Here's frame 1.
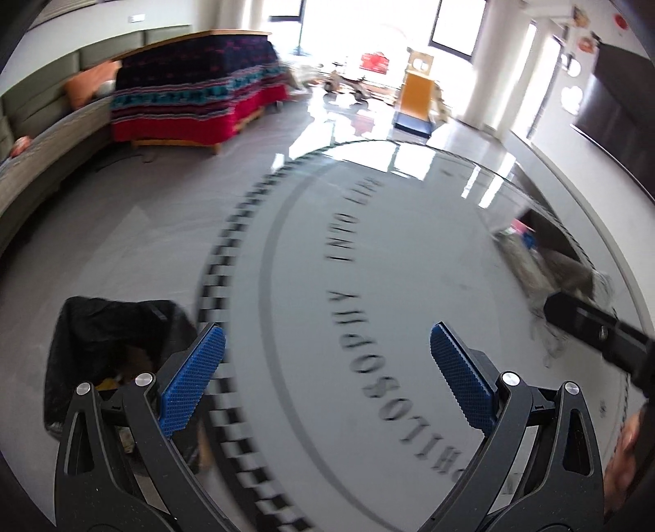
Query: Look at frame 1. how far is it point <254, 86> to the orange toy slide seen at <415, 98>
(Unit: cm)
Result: 163.7
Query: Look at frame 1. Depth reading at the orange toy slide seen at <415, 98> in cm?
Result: 202.9
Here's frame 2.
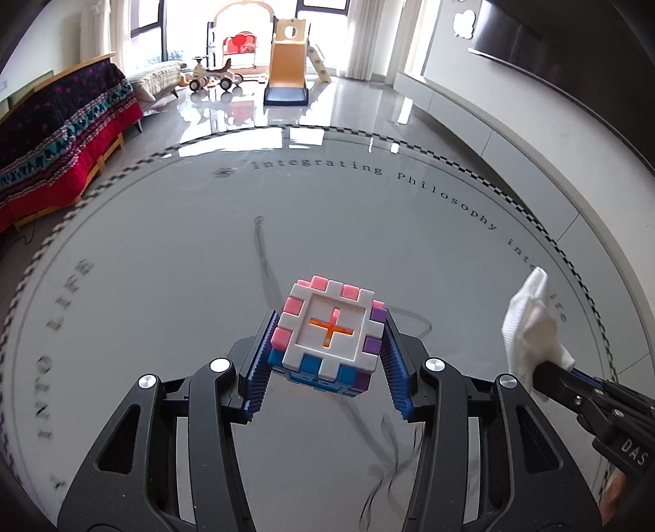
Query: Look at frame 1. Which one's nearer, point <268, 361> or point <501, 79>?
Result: point <268, 361>
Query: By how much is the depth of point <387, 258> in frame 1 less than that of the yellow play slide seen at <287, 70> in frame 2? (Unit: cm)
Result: 151.7
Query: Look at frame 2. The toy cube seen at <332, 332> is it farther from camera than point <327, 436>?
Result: No.
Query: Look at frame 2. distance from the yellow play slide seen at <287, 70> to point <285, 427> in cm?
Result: 247.9
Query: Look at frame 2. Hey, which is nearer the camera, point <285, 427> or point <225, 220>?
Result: point <285, 427>
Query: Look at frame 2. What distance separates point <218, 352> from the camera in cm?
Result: 14.5
